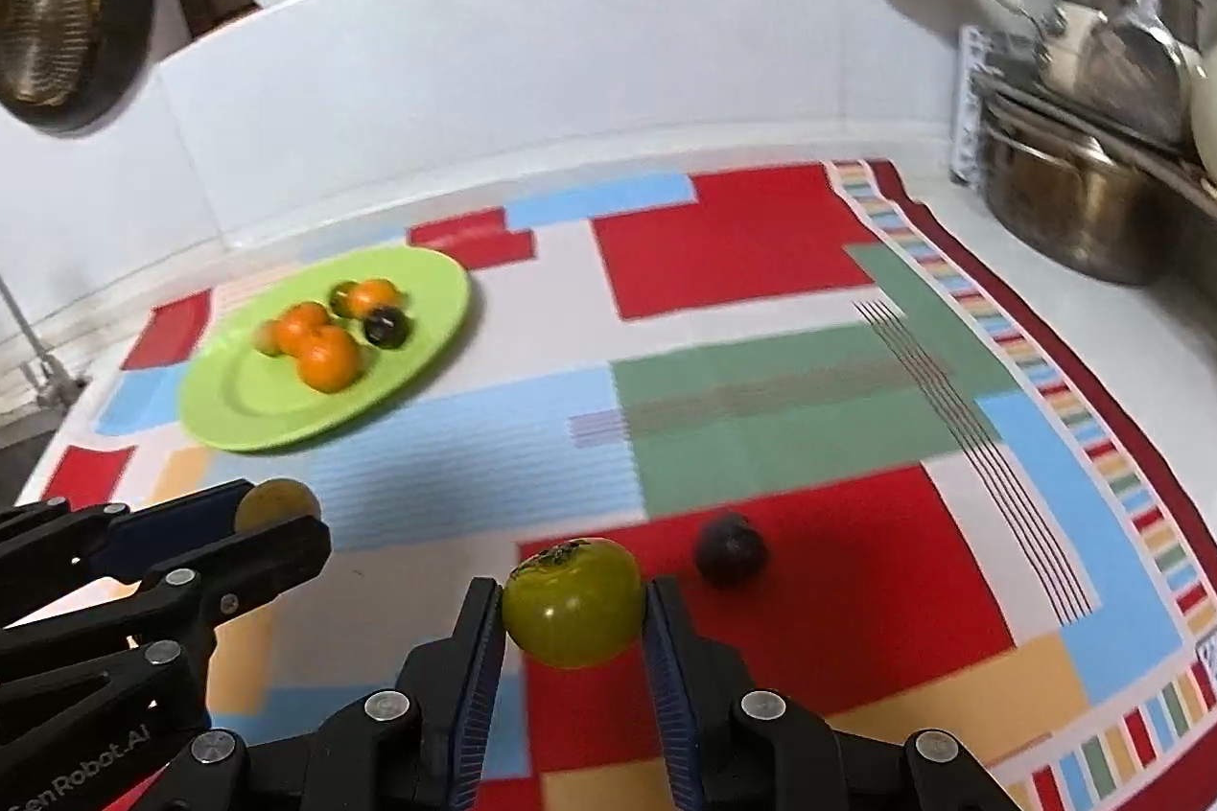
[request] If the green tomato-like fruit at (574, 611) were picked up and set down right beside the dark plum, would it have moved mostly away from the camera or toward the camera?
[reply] away from the camera
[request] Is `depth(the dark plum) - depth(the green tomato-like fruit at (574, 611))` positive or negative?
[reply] positive
